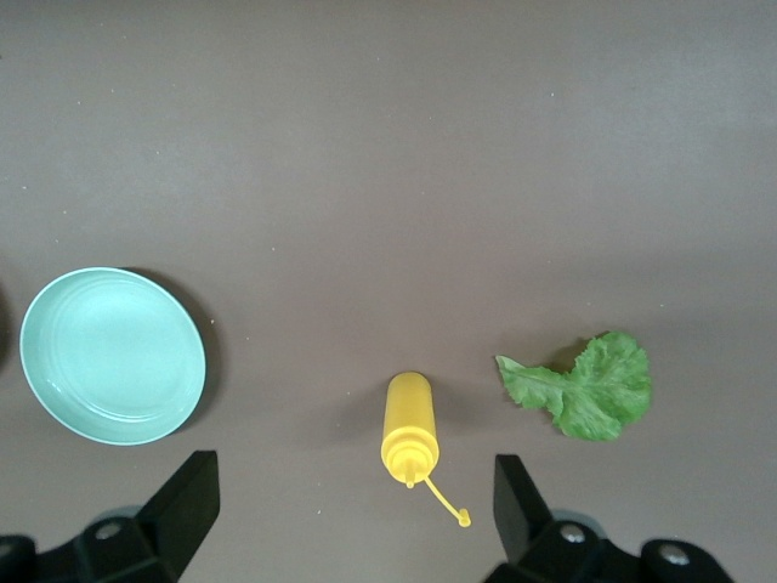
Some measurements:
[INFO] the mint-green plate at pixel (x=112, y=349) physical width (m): 0.198
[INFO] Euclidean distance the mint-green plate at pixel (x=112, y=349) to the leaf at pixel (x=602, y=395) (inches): 21.1
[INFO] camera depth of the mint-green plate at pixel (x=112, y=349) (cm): 51.4
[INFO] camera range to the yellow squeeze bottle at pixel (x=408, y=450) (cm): 36.6
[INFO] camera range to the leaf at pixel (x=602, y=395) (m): 0.499
